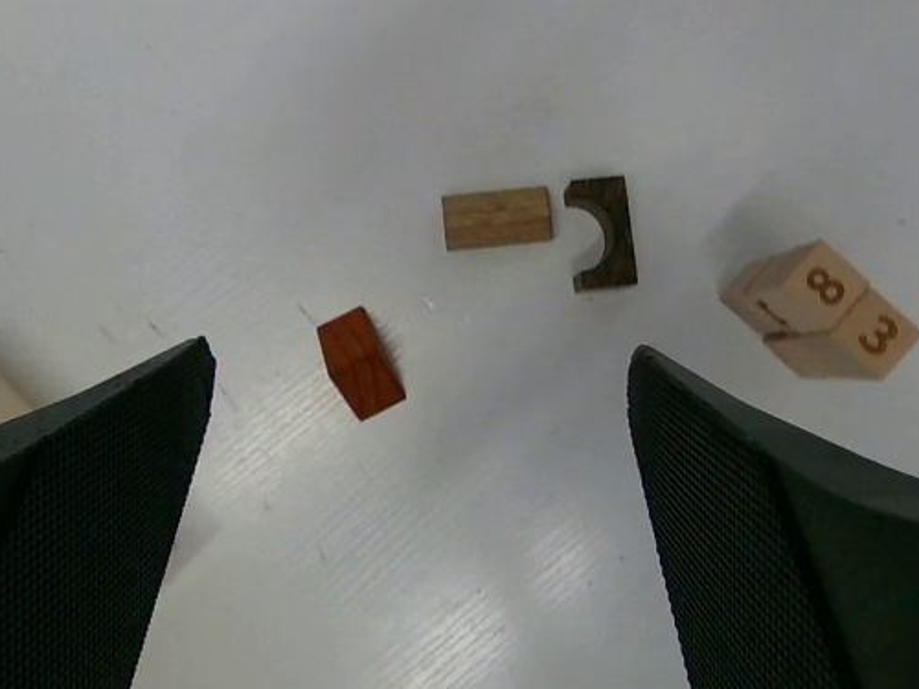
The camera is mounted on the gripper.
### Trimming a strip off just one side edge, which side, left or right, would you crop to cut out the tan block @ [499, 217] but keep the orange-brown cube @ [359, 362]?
right

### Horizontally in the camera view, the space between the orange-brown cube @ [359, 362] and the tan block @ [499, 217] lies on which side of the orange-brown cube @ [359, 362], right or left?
right

